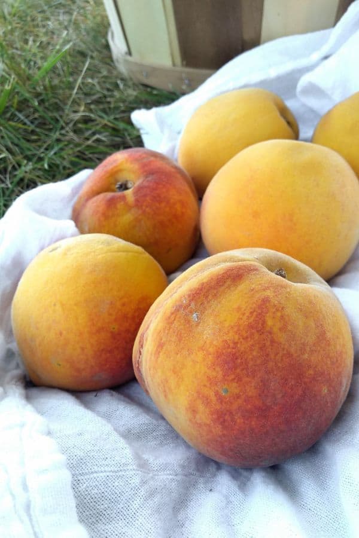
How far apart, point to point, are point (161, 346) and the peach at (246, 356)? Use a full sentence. In the real scene, point (161, 346) and the peach at (246, 356) are separated by 32 mm, point to point.
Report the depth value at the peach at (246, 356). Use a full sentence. The peach at (246, 356) has a depth from the camera of 280 mm.
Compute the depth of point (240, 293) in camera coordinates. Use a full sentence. Point (240, 293) sits 286 mm from the camera.
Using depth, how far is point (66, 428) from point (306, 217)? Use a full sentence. A string stretched from point (66, 428) to point (306, 217) would measure 128 mm.
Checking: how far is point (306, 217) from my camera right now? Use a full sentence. The estimated depth of point (306, 217) from the camera is 328 mm.
